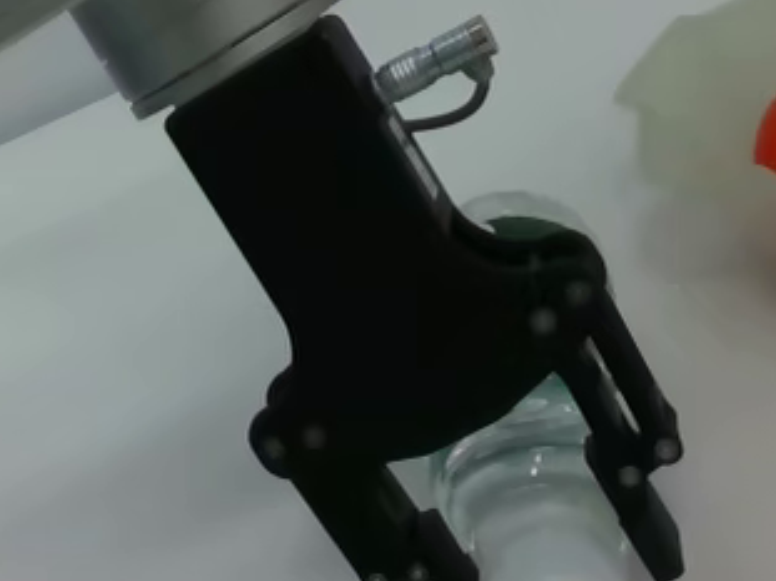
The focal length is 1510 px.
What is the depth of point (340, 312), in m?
0.327
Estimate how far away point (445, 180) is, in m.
0.659
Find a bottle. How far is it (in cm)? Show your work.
Pixel: (520, 499)
Opposite edges: (477, 566), (612, 513)
Apparent span = √((612 - 477)² + (566 - 513)²) = 145 px
Physical span ≈ 3.6 cm
Depth = focal length · physical span / apparent span = 1510 · 3.6 / 145 = 37.5 cm
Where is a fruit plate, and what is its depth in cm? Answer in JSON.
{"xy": [702, 83], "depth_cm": 54.9}
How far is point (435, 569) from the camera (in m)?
0.358
